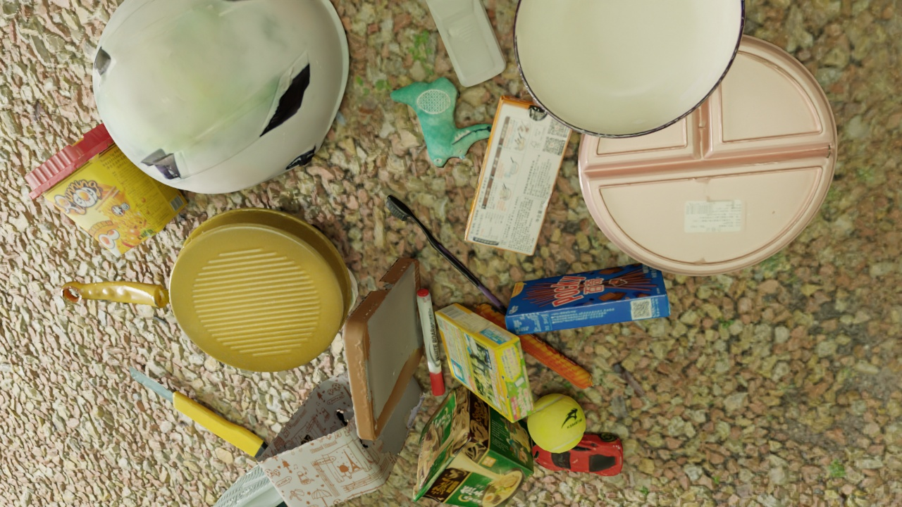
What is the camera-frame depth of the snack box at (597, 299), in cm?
66.1
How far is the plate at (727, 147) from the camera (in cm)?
60.1
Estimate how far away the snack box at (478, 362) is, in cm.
69.0
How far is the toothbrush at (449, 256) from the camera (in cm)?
71.7
